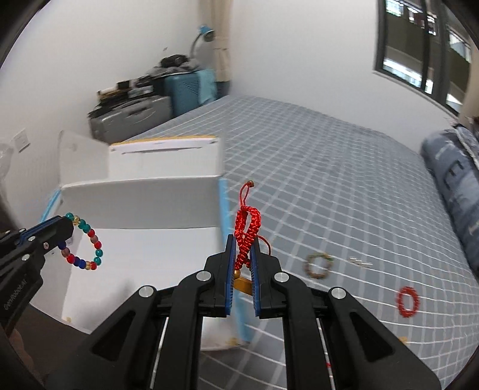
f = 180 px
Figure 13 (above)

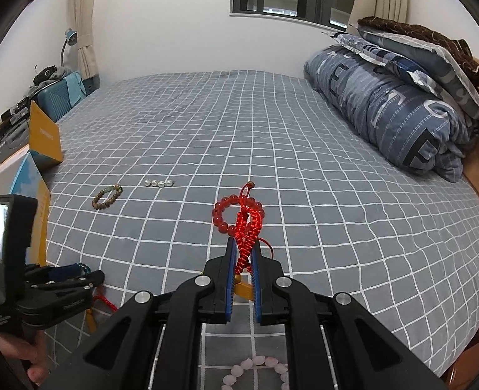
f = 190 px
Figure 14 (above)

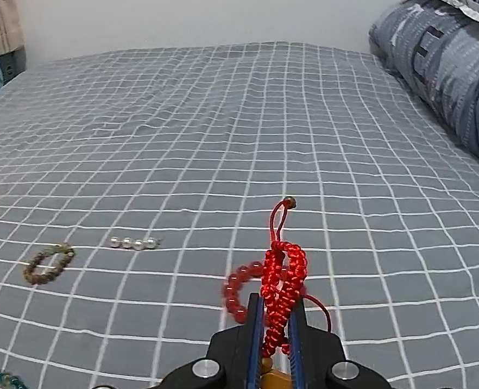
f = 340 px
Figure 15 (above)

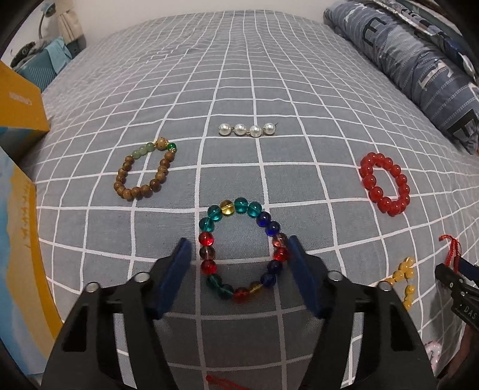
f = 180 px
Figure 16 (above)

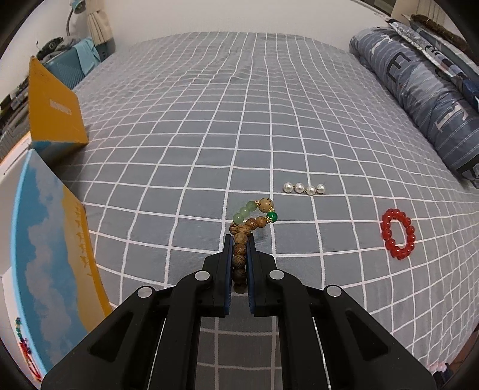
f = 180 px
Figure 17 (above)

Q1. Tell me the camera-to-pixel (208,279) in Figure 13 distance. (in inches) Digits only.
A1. 2.8

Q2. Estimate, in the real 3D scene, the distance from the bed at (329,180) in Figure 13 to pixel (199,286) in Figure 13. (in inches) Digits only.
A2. 22.4

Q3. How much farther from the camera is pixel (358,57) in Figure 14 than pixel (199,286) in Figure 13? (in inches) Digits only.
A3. 18.2

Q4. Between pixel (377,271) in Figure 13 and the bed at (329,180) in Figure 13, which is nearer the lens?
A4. pixel (377,271) in Figure 13

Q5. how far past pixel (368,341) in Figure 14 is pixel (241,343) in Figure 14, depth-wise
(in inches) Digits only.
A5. 4.4

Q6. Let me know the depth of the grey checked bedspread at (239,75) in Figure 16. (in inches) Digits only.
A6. 9.9

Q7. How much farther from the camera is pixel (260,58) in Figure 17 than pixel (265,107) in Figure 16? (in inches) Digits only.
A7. 13.5

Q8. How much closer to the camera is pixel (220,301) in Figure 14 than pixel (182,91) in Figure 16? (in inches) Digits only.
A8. 6.1

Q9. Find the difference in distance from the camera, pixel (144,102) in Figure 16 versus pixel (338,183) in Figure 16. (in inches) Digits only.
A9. 2.6

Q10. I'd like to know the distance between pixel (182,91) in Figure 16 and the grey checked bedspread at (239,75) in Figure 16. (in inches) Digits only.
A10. 3.9

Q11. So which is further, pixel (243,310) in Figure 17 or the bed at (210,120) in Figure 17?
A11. bed at (210,120) in Figure 17

